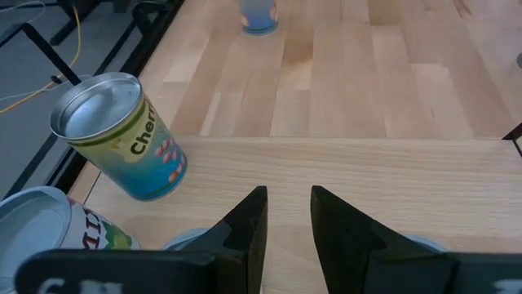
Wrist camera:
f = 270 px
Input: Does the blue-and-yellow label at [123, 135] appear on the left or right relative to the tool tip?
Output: left
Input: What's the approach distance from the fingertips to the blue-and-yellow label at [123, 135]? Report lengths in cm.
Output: 7.9
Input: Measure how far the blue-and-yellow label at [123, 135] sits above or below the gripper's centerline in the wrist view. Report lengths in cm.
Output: up by 0.2
